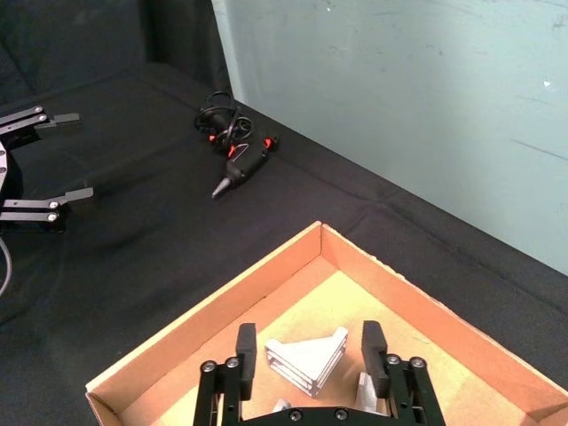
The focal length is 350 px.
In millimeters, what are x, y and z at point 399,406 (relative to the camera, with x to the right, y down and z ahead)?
(40, 67, 120)

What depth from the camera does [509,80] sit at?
486mm

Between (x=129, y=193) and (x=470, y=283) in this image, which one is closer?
(x=470, y=283)

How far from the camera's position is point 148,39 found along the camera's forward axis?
2.441ft

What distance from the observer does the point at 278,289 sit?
0.29 m

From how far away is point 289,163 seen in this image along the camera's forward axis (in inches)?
16.54

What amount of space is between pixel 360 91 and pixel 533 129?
31.4 centimetres

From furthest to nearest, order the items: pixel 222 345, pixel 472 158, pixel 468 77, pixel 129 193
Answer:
pixel 472 158 > pixel 468 77 > pixel 129 193 > pixel 222 345

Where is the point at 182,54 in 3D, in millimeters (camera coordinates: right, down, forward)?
(-244, -385, 838)

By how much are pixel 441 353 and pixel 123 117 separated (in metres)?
0.51

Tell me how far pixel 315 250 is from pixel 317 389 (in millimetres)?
117

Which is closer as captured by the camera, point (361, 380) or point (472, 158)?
point (361, 380)

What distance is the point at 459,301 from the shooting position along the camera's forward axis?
281 millimetres

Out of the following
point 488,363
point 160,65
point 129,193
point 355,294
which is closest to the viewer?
point 488,363

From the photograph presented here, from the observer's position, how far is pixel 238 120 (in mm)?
412

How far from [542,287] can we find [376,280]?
0.464 ft

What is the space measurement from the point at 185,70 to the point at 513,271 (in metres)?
0.82

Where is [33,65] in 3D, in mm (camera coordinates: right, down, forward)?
(-462, -275, 640)

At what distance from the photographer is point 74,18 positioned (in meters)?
0.65

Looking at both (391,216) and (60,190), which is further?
(60,190)

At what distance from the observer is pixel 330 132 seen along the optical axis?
32.79 inches

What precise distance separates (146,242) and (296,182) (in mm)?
170

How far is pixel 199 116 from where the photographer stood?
43.2 centimetres
